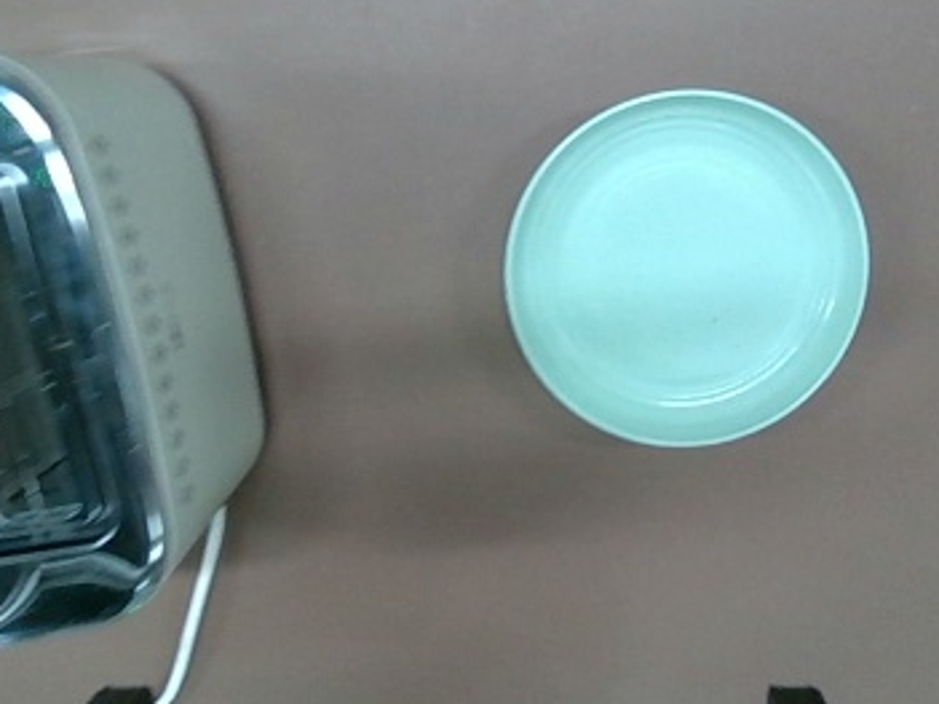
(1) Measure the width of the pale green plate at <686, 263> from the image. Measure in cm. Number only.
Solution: 20.0
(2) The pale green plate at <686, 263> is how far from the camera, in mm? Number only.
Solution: 587
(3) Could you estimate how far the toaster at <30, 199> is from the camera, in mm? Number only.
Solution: 405
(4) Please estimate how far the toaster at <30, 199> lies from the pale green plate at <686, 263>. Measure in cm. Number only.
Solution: 33.7
